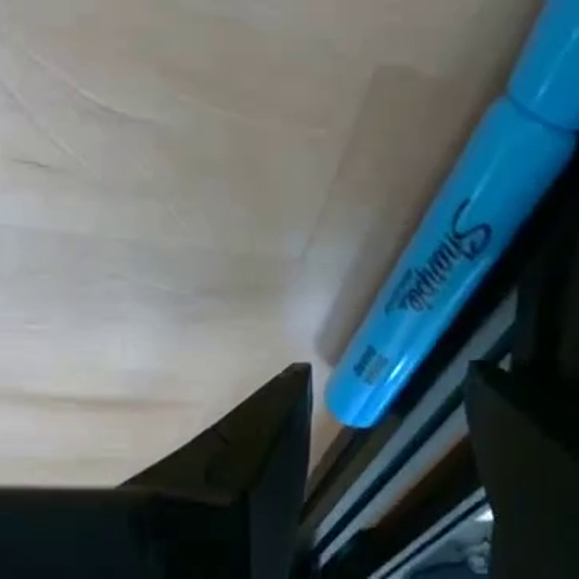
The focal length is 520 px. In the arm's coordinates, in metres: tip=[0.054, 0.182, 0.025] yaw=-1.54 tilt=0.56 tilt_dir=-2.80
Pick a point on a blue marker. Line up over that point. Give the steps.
Blue marker: at (464, 256)
Spot straight below the gripper: (346, 243)
Gap right in the image: about 0.023 m
Gap up in the image: about 0.010 m (as if seen from straight overhead; perspective puts the point's pixel below the landing spot)
Image right, in the arm's axes = (cos(yaw), sin(yaw)) = (cos(-1.54), sin(-1.54)) = (0.031, -1.000)
Image up, in the arm's axes = (-sin(yaw), cos(yaw)) = (1.000, 0.031)
Move = gap right * image right + gap up * image up = 0.023 * (0.031, -1.000) + 0.010 * (1.000, 0.031) = (0.011, -0.023) m
New position = tip + move = (0.054, 0.182) + (0.011, -0.023) = (0.065, 0.159) m
Distance to move = sqrt(0.011^2 + (-0.023)^2) = 0.025 m
Lined up to begin with (within 0.02 m)? 0.025 >= 0.02, so no
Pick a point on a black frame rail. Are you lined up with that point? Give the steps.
Black frame rail: at (574, 306)
Spot straight below the gripper: (346, 243)
Gap right in the image: about 0.040 m
Gap up in the image: about 0.012 m (as if seen from straight overhead; perspective puts the point's pixel below the landing spot)
Image right, in the arm's axes = (cos(yaw), sin(yaw)) = (cos(-1.54), sin(-1.54)) = (0.031, -1.000)
Image up, in the arm's axes = (-sin(yaw), cos(yaw)) = (1.000, 0.031)
Move = gap right * image right + gap up * image up = 0.040 * (0.031, -1.000) + 0.012 * (1.000, 0.031) = (0.013, -0.040) m
New position = tip + move = (0.054, 0.182) + (0.013, -0.040) = (0.067, 0.142) m
Distance to move = sqrt(0.013^2 + (-0.040)^2) = 0.042 m
Lined up (within 0.02 m)? 0.042 >= 0.02, so no
